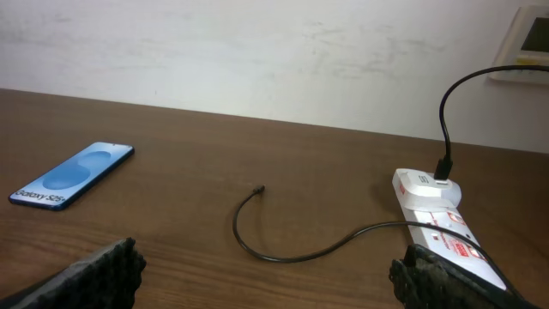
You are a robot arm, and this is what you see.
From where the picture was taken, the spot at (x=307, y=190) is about 411mm away.
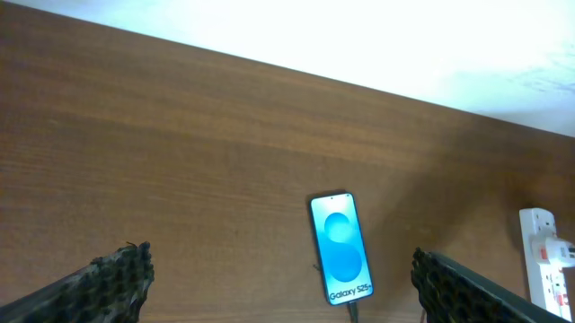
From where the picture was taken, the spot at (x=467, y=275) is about 75mm away.
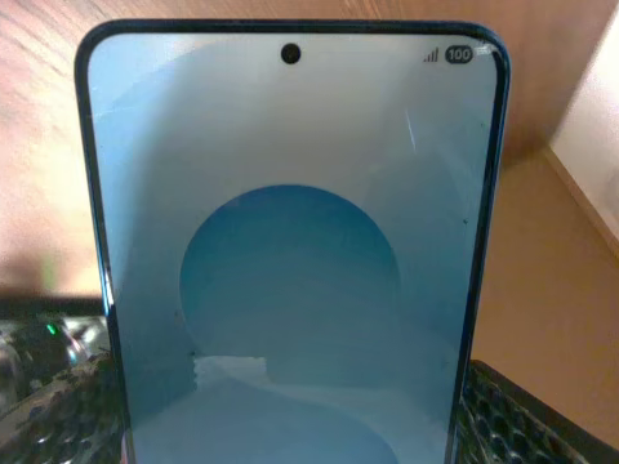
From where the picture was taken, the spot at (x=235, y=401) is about 92mm away.
